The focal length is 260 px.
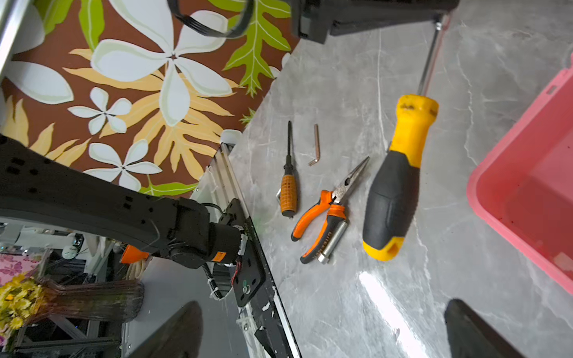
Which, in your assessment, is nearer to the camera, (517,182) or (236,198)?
(517,182)

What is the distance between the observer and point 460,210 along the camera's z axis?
0.247m

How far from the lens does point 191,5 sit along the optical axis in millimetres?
544

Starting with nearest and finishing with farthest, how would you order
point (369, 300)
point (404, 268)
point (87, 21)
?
point (404, 268) → point (369, 300) → point (87, 21)

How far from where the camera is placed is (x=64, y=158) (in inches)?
24.50

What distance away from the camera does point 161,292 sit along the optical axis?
741 mm

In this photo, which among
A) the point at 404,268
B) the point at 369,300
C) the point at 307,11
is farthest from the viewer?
the point at 369,300

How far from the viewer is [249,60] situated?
0.643m

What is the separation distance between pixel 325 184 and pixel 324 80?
0.630ft

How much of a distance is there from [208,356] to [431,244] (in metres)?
0.438

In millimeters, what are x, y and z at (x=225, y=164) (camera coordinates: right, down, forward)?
(-146, -36, 688)

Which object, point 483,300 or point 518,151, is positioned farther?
point 483,300

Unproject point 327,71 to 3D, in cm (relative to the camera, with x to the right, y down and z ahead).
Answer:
(7.8, -18.7, 47.9)

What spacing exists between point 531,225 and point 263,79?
61.3 cm

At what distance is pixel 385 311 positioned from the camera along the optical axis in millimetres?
281

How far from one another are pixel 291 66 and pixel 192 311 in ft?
1.846

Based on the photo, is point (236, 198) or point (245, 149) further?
point (245, 149)

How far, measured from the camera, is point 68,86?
552mm

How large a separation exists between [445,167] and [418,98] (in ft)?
0.470

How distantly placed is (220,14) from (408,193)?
22.34 inches

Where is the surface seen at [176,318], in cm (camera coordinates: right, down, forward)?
(-3.3, 4.0, 8.9)

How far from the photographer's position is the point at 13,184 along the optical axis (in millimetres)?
294

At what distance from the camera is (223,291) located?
524 millimetres
